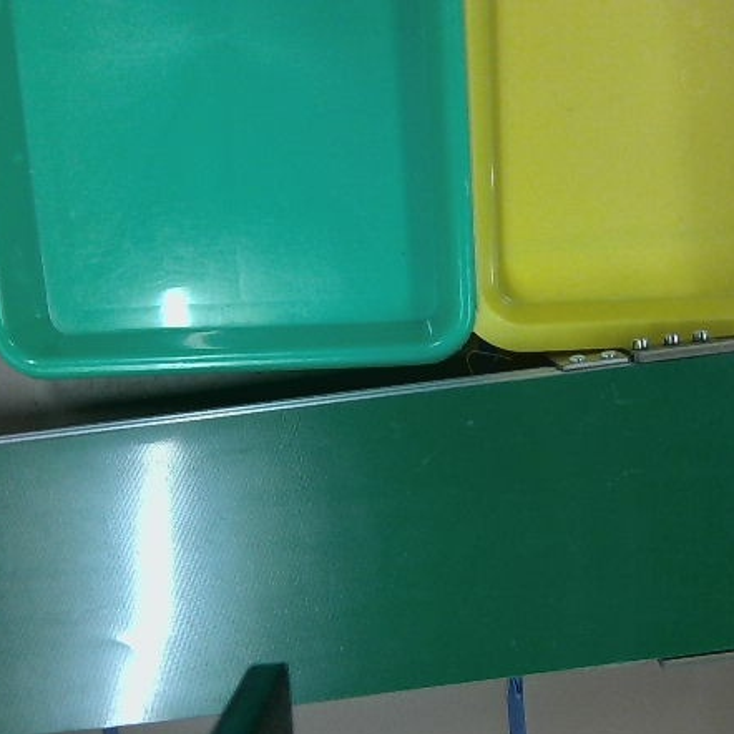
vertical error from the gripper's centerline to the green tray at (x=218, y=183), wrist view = 14 cm up
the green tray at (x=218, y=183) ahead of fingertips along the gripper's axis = 26 cm
